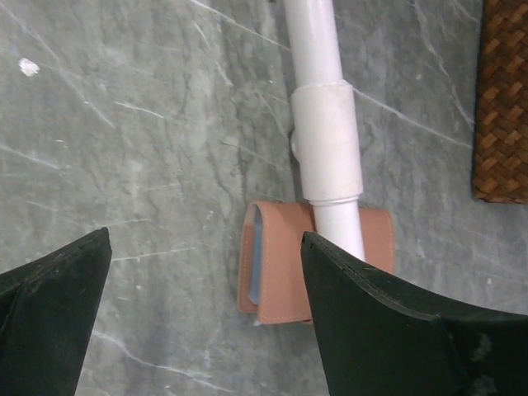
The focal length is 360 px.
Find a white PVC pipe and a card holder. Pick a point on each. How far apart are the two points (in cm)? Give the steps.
White PVC pipe: pixel (325, 143), depth ≈ 19.2 cm
Card holder: pixel (272, 294), depth ≈ 21.7 cm
Difference across the image ≈ 9.1 cm
Depth difference = 21.7 - 19.2 = 2.5 cm
Distance = √(difference across the image² + depth difference²) = √(9.1² + 2.5²) = 9.4 cm
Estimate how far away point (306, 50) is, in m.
0.19
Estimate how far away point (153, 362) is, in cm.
23.4
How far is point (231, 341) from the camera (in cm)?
24.9
